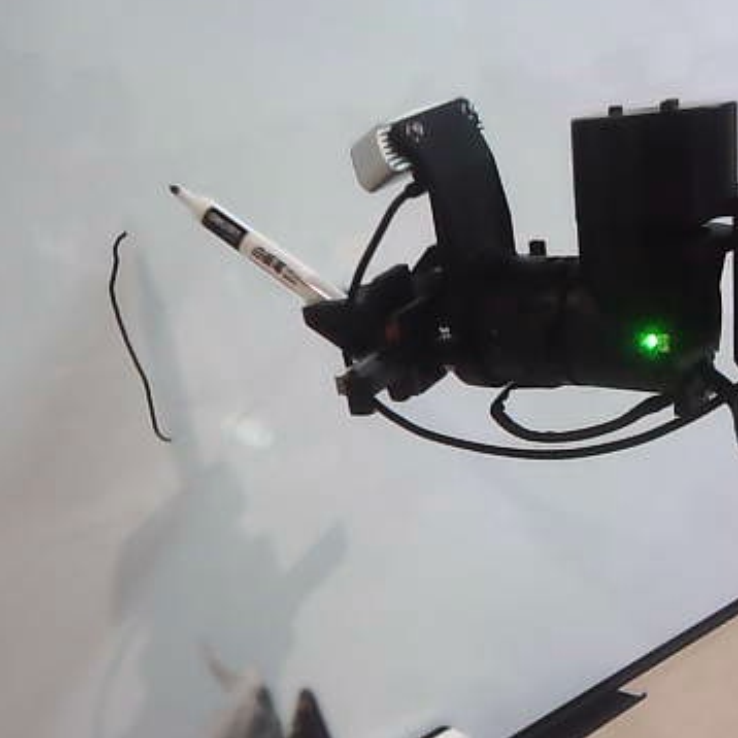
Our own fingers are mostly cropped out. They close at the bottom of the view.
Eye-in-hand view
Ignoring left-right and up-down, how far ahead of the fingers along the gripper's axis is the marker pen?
38.7 centimeters.
